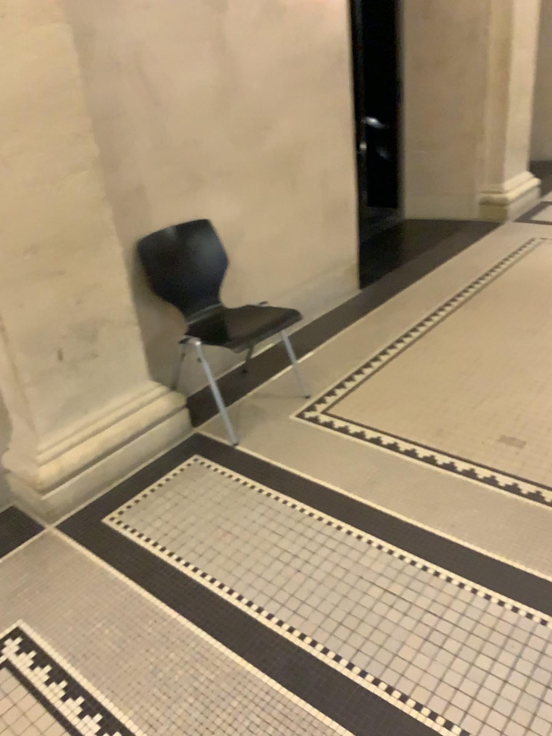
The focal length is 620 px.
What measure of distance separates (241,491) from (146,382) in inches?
25.2

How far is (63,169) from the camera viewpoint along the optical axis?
6.83 feet

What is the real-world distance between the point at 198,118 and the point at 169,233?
52 cm

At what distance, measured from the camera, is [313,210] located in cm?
347

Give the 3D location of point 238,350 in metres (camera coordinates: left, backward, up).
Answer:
(0.16, -2.49, 0.06)

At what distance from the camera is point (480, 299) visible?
3697 millimetres

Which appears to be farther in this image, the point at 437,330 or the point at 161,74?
the point at 437,330

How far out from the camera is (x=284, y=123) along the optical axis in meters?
3.13

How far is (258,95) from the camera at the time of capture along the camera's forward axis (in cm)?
295

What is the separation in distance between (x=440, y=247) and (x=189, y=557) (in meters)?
3.39

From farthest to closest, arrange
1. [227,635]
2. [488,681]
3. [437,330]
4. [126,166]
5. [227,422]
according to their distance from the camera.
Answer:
[437,330]
[227,422]
[126,166]
[227,635]
[488,681]

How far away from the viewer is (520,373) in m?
2.87

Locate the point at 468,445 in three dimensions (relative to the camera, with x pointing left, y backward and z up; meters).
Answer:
(-0.75, -2.42, -0.31)

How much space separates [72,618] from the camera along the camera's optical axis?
1.87 metres

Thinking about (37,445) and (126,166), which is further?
(126,166)

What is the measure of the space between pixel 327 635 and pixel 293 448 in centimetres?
92

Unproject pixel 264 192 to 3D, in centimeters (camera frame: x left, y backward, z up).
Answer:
(6, -314, 88)

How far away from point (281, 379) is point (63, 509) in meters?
1.21

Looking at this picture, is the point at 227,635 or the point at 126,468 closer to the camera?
the point at 227,635

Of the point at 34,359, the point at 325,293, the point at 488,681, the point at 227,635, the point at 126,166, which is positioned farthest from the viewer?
the point at 325,293

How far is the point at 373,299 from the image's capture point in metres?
3.87

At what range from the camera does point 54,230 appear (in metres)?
2.11

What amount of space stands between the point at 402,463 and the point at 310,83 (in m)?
2.06
